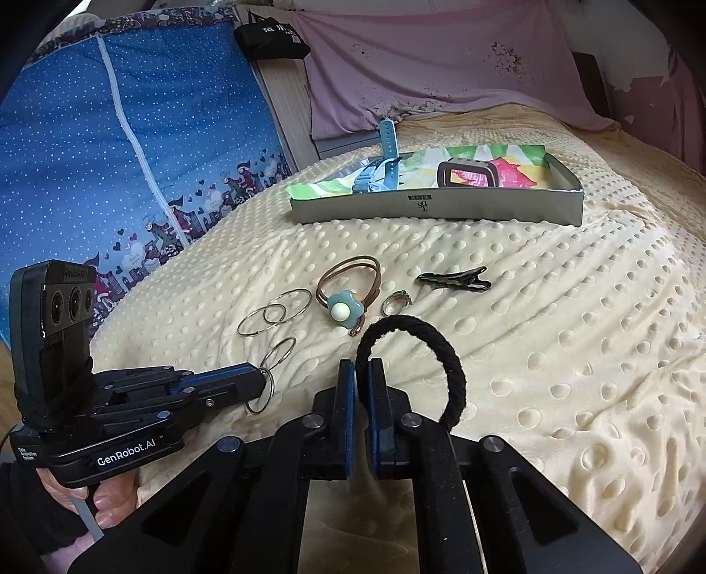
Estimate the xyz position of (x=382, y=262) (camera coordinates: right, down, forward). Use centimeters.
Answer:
(2.3, -2.9, 21.9)

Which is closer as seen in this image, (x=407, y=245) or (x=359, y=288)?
(x=359, y=288)

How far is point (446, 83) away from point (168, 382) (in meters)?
1.703

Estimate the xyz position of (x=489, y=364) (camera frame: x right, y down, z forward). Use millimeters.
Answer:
(62, 31, 111)

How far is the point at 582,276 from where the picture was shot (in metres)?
0.132

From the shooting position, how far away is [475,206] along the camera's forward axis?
224mm

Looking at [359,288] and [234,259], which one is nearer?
[359,288]

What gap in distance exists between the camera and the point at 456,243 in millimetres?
201

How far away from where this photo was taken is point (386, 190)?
0.844 feet

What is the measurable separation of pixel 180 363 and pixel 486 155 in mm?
510

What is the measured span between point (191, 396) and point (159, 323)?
7.64 inches

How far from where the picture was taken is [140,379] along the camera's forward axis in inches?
4.92

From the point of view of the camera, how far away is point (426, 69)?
1.131 m

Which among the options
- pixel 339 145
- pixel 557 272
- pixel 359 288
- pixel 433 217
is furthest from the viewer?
pixel 339 145

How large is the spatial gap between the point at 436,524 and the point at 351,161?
2.306 ft

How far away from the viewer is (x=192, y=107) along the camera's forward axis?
0.739 m

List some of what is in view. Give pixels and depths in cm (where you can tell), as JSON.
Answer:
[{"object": "small ring", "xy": [396, 303]}, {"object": "blue patterned panel", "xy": [133, 146]}, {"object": "black braided hair tie", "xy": [455, 367]}, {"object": "black hair clip", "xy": [455, 279], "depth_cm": 16.4}]

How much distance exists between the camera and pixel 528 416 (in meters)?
0.093
